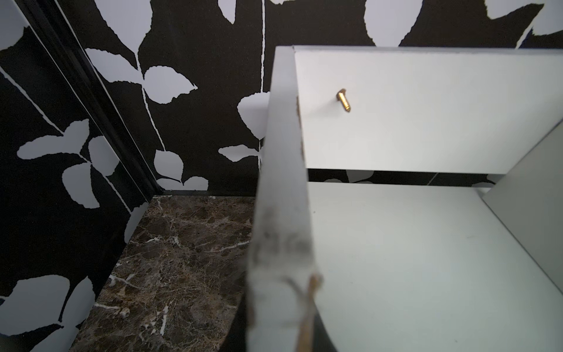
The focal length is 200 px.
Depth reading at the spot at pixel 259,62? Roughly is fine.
33cm
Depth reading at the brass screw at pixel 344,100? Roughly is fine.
12cm
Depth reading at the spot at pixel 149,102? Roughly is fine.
38cm
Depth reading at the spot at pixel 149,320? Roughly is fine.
33cm
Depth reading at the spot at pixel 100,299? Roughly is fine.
35cm
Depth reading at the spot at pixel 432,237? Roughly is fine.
15cm
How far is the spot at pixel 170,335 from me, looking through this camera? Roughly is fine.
31cm
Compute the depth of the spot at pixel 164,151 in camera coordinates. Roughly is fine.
46cm
